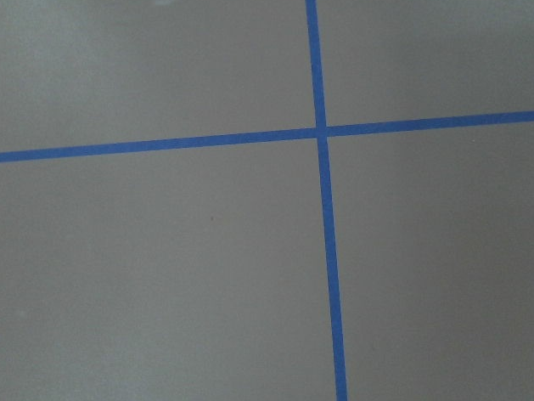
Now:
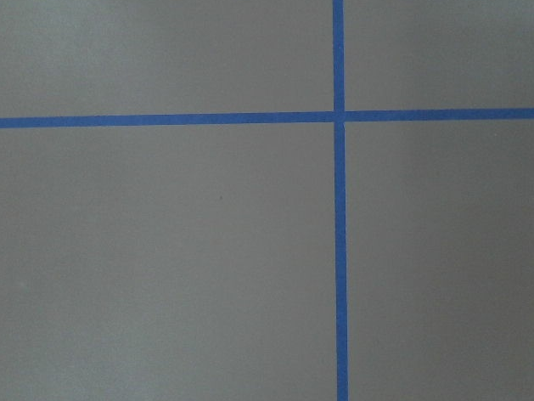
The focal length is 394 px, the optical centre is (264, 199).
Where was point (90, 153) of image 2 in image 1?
[81, 182]
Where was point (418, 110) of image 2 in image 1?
[397, 121]
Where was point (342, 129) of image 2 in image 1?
[325, 144]
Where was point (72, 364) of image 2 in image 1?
[77, 390]
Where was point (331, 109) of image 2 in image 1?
[313, 125]
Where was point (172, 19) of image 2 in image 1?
[153, 48]
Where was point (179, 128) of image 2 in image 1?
[167, 153]
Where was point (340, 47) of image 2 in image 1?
[318, 64]
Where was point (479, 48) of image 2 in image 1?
[451, 58]
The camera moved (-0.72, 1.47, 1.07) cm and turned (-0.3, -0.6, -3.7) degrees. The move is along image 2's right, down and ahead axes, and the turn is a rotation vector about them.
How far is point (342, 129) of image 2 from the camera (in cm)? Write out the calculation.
Same point in image 1: (325, 144)
Lens distortion: small
Corrected for the turn = (325, 144) rotated by (0.3, 0.6, 3.7) degrees = (333, 146)
Disparity in y = 146 - 129 = 17 px
Pixels from centre = 146 - 199 = -53 px
Depth = (focal length * move down - pixels from centre * move ahead) / disparity = (394 * 1.47 - (-53) * 1.07) / 17 = (579.18 - (-56.71)) / 17 = 635.89 / 17 = 37.4 cm
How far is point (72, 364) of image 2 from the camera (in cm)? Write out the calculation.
Same point in image 1: (77, 390)
Lens distortion: small
Corrected for the turn = (77, 390) rotated by (0.3, 0.6, 3.7) degrees = (71, 374)
Disparity in y = 374 - 364 = 10 px
Pixels from centre = 374 - 199 = 175 px
Depth = (focal length * move down - pixels from centre * move ahead) / disparity = (394 * 1.47 - 175 * 1.07) / 10 = (579.18 - 187.25) / 10 = 391.93 / 10 = 39.2 cm
